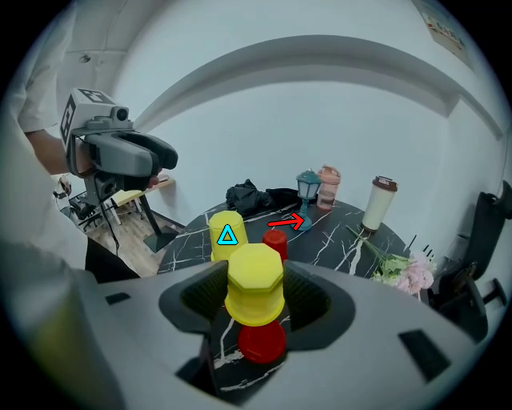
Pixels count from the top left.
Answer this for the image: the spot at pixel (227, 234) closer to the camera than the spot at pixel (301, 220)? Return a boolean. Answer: true
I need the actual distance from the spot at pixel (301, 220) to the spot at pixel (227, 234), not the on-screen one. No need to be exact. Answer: 297 millimeters
